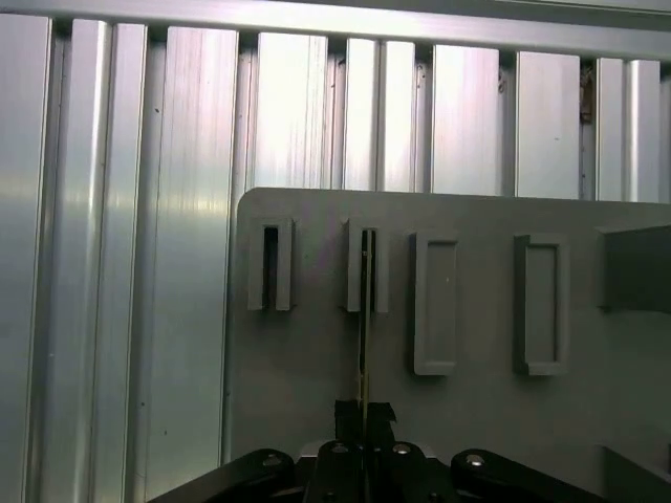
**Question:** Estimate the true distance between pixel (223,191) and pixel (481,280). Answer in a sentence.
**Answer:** Going straight from pixel (223,191) to pixel (481,280) covers 11.8 centimeters.

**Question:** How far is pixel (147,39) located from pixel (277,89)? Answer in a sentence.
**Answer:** Pixel (277,89) lies at a distance from pixel (147,39) of about 6.2 centimeters.

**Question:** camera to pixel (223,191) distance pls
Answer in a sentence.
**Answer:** The range from the camera to pixel (223,191) is 18.1 centimeters.

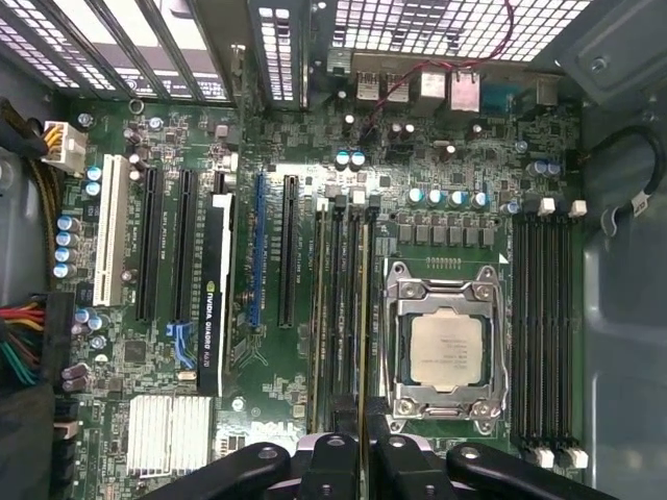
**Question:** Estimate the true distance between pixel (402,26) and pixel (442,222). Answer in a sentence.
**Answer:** Going straight from pixel (402,26) to pixel (442,222) covers 11.2 centimeters.

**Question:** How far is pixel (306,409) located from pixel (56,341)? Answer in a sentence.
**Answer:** Pixel (56,341) lies at a distance from pixel (306,409) of about 14.3 centimeters.

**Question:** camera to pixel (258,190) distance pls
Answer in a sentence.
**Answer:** The range from the camera to pixel (258,190) is 23.7 centimeters.

